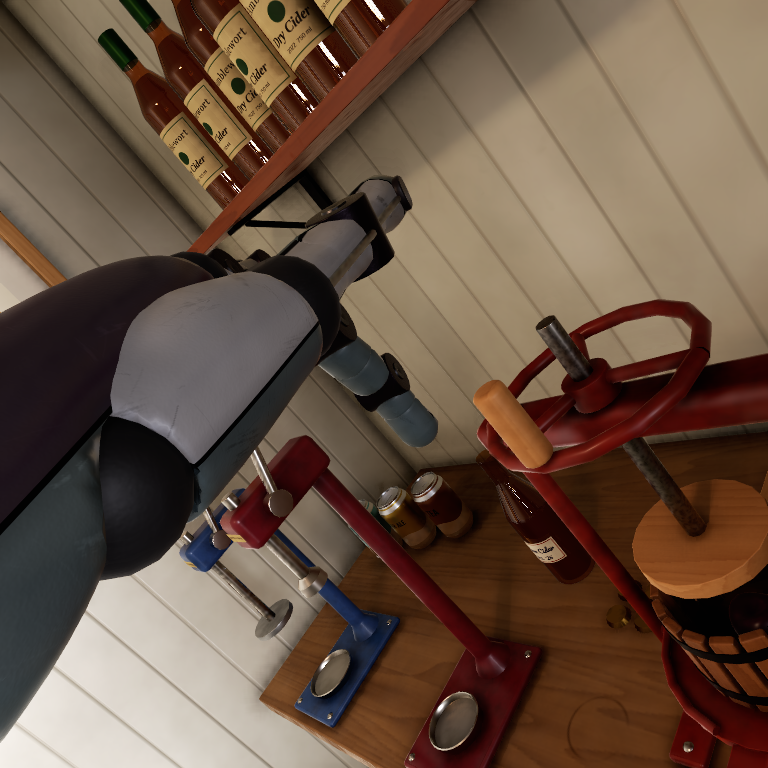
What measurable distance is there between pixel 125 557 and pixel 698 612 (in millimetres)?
607

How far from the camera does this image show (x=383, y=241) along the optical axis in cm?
15.6

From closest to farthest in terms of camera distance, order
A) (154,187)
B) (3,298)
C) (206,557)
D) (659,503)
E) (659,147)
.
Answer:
(659,503) < (659,147) < (206,557) < (3,298) < (154,187)

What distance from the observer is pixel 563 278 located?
89.5 cm

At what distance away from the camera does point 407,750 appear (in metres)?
0.856

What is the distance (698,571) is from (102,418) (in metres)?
0.478

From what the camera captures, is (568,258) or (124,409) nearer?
(124,409)

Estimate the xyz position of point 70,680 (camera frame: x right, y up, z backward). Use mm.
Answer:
(-524, -496, -1062)

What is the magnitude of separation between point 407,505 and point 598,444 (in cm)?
84.8

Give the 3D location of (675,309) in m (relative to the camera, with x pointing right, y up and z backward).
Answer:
(0.199, 0.051, -0.434)

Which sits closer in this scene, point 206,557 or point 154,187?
point 206,557

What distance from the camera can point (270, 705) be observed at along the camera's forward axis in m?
1.157

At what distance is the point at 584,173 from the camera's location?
77.0 centimetres

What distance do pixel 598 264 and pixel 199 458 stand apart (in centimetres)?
83.9

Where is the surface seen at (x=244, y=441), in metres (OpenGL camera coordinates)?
(-0.021, -0.009, -0.096)

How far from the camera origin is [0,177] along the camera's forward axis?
3.728ft

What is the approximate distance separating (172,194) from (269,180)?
612mm

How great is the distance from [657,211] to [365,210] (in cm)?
70.2

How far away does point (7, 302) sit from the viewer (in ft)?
3.609

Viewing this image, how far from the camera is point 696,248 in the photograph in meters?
0.755

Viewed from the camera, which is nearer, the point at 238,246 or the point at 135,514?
the point at 135,514

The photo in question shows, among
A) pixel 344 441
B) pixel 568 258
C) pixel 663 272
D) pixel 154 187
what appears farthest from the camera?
pixel 344 441

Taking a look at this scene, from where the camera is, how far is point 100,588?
3.645ft
